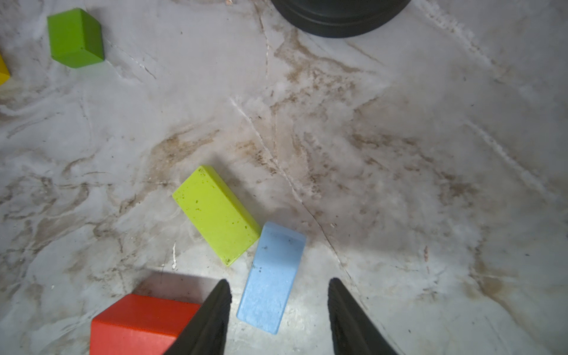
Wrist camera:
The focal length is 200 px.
how long is the thing, the light blue brick located at 272,277 6.3 cm
how far is it the light blue brick located at 272,277 to the lime brick located at 216,214 5.2 cm
Looking at the light blue brick located at 272,277, how wide is it? 2.8 cm
